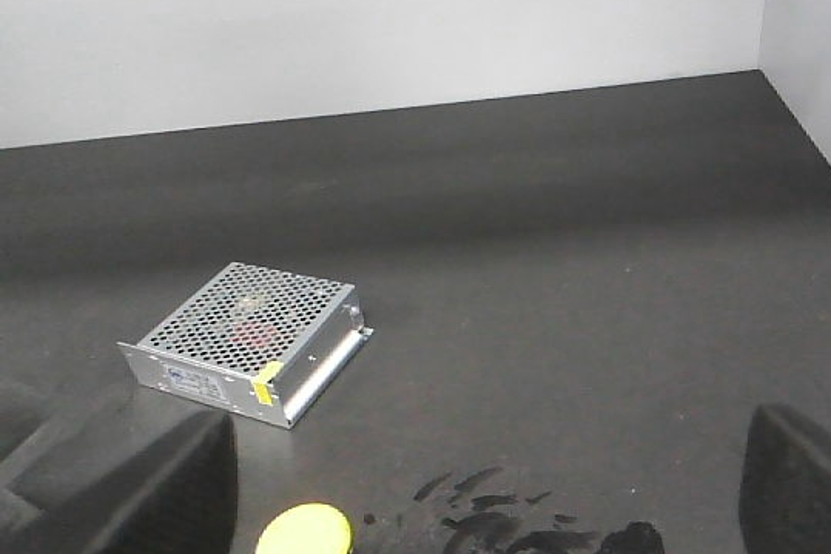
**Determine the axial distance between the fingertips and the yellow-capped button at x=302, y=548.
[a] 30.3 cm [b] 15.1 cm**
[b] 15.1 cm

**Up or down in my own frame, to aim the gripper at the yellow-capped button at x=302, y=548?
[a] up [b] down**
[b] down

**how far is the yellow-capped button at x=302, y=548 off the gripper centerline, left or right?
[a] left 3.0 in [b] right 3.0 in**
[a] left 3.0 in

